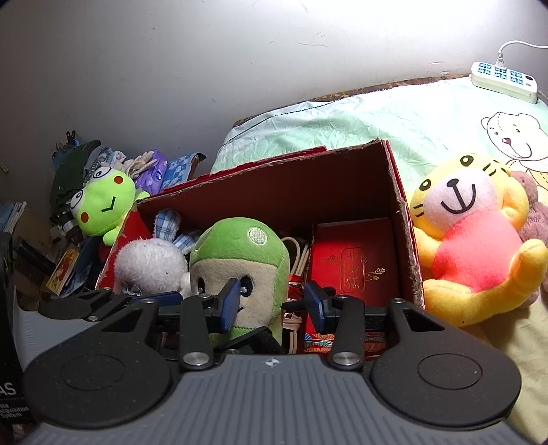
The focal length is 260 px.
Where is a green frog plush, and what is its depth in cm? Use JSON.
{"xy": [242, 249], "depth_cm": 14.6}
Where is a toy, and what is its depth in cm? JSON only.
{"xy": [99, 207], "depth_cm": 38.6}
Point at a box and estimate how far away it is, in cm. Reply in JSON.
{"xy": [301, 190], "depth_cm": 23.8}
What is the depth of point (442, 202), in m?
0.196
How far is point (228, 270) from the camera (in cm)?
14.5
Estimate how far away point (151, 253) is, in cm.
22.4
